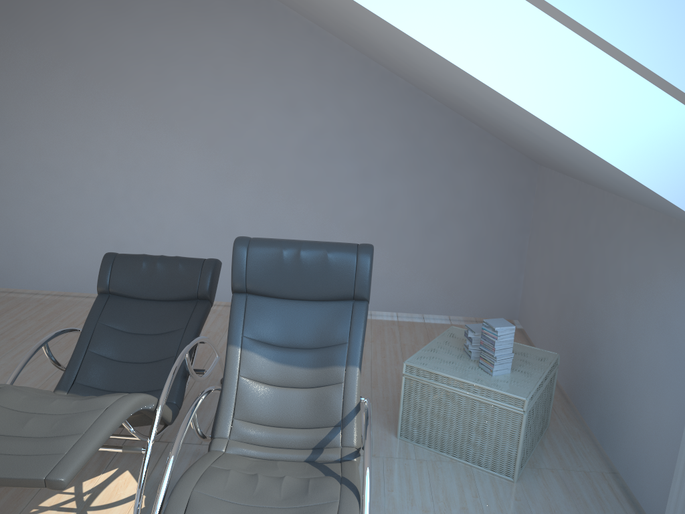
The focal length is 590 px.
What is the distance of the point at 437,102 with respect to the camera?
5121 millimetres

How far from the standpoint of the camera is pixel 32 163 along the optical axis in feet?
17.8

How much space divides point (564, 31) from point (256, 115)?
3392 mm

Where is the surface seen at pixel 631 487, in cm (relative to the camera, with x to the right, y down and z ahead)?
(155, 123, 318)

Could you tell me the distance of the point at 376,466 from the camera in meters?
3.34

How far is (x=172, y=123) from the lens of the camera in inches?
207

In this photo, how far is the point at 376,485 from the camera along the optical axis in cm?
317

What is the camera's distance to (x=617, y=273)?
3.50m

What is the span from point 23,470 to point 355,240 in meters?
3.73

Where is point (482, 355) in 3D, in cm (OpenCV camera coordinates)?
(81, 57, 344)

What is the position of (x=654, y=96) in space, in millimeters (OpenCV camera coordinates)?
(1210, -624, 2299)

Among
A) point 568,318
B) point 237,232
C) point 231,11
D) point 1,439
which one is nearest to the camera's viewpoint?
point 1,439

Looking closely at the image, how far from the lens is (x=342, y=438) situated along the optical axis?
279 cm

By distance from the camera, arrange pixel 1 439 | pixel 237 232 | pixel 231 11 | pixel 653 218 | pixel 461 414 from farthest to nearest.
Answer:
pixel 237 232, pixel 231 11, pixel 461 414, pixel 653 218, pixel 1 439

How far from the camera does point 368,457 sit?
2.33 metres

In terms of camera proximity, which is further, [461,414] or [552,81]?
[461,414]

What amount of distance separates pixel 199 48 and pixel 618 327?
3.95 m

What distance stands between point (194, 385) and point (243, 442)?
1452mm

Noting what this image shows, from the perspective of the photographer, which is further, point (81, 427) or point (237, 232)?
point (237, 232)

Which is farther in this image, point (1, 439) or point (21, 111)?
point (21, 111)

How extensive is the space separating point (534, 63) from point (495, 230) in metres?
3.21

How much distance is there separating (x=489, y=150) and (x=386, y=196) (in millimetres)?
986

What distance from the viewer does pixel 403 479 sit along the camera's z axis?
324 cm
